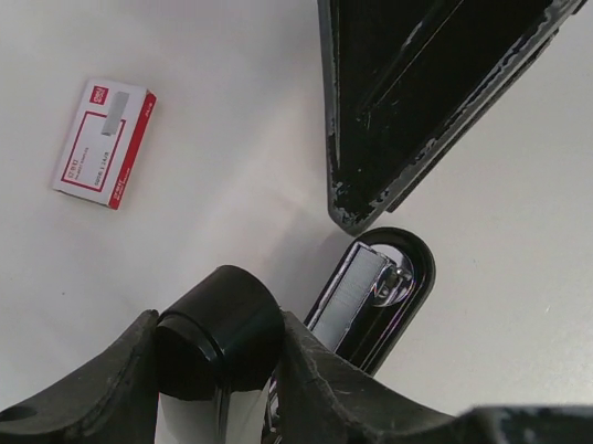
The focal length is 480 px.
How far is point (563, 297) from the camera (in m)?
0.221
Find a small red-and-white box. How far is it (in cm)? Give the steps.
Position in the image: (116, 107)
Endpoints: (84, 198), (123, 84)
Span in the image = sqrt((123 - 84)^2 + (198 - 84)^2) = 120 px
True span: about 6.7 cm
Distance from the camera = focal length * true span / span in the image = 480 * 6.7 / 120 = 26.8 cm
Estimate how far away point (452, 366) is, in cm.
22.8
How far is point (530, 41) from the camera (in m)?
0.111
